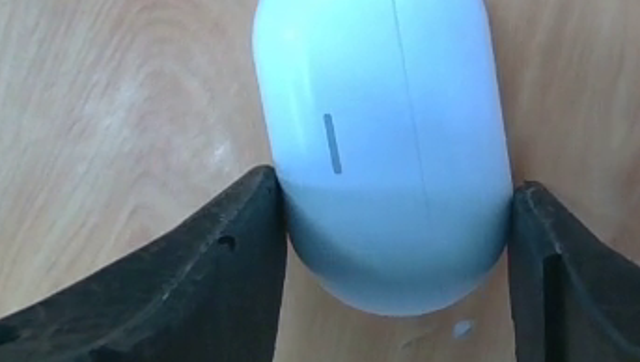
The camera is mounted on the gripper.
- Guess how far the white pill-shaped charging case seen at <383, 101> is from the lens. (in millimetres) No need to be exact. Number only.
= 126
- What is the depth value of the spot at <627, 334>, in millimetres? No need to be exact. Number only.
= 75
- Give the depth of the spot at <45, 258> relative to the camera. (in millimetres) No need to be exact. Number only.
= 170
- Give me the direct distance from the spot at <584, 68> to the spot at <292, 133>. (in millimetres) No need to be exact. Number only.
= 55
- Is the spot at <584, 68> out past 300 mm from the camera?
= no
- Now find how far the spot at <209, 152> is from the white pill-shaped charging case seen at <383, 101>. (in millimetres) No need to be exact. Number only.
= 45
